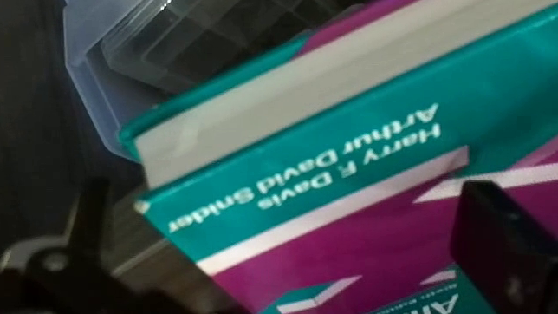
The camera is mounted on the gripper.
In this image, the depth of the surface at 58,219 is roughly 11.6 in.
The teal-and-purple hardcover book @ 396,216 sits 7.5 in from the camera.
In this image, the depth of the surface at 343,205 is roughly 6.8 in.
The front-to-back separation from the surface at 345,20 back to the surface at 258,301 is 2.3 in.
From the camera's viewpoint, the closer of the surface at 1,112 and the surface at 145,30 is the surface at 1,112.
